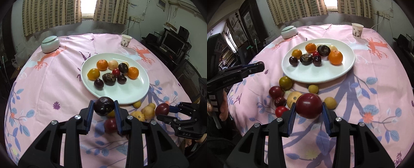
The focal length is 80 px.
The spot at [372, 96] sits 0.152 metres from the camera.
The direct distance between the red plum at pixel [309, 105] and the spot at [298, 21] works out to 1.392 metres.
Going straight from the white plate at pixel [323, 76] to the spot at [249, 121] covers 0.274 metres.
